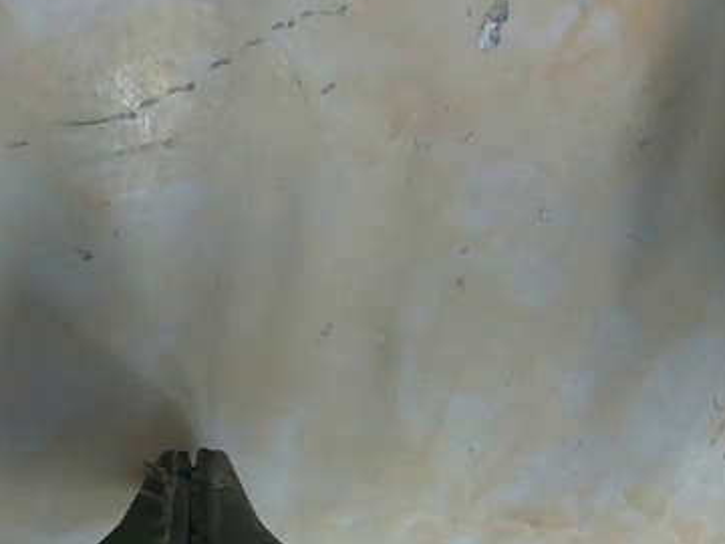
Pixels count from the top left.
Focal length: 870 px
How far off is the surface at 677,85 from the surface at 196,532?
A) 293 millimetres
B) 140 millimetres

B

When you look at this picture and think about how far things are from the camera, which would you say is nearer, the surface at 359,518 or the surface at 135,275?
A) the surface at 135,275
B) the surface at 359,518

A

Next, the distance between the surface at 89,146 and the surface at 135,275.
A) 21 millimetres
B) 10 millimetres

A

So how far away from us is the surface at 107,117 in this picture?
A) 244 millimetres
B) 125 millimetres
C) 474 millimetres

B

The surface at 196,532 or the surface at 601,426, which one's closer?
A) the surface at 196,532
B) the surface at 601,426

A

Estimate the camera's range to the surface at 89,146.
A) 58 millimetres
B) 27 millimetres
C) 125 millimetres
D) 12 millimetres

C

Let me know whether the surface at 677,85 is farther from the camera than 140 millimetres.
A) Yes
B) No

A

